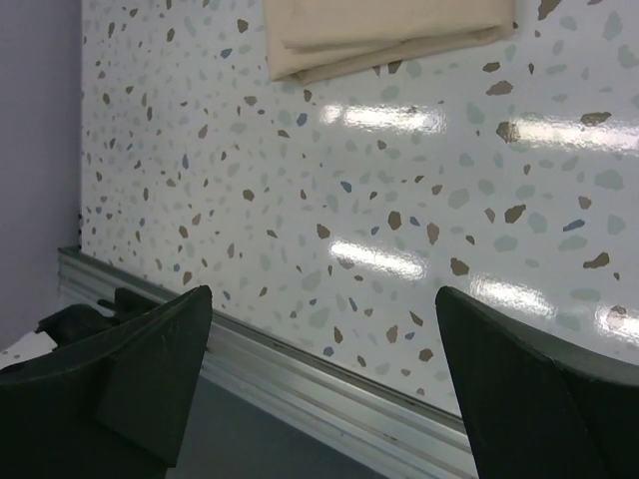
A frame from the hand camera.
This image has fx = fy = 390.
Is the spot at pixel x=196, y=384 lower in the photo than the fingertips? Yes.
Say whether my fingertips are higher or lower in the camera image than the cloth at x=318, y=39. Lower.
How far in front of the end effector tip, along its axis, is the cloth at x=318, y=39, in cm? 29.4 centimetres.
